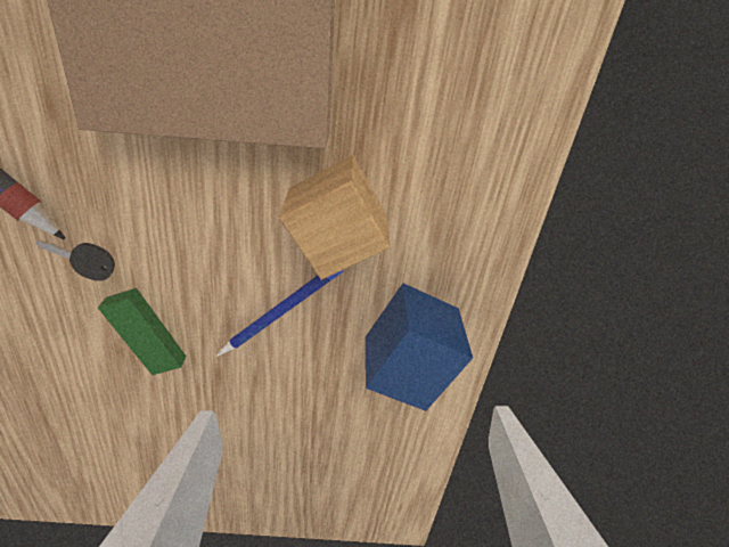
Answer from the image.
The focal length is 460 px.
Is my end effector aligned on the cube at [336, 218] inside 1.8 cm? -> No.
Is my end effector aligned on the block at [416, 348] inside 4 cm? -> No.
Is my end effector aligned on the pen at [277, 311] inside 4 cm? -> No.
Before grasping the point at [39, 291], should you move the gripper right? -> No.
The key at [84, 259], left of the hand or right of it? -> left
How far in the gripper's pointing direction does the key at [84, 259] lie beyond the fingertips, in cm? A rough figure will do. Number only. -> 16
